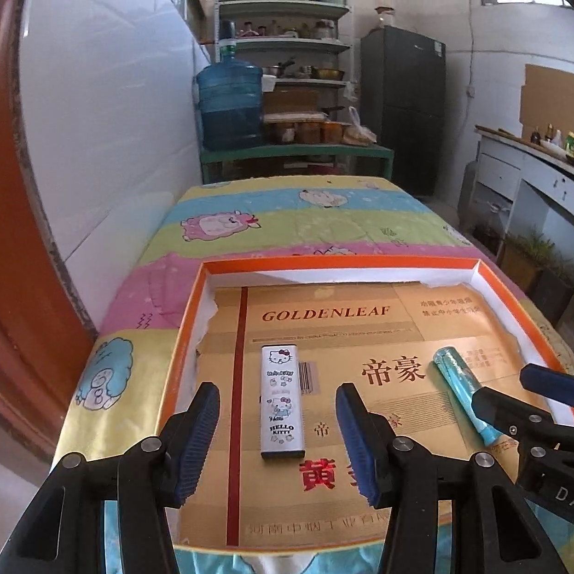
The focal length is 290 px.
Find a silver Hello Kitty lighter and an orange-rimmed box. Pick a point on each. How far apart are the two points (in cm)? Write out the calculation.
Silver Hello Kitty lighter: pixel (281, 433), depth ≈ 15.0 cm
Orange-rimmed box: pixel (247, 273), depth ≈ 26.3 cm
Gap in the image plane ≈ 11.0 cm
Depth gap = 26.3 − 15.0 = 11.3 cm
Distance = √(gap in the image plane² + depth gap²) = √(11.0² + 11.3²) = 15.8 cm
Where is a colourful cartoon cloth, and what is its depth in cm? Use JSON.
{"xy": [278, 215], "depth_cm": 42.0}
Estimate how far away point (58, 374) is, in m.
0.18
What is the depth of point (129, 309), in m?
0.26
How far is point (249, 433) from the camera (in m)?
0.16
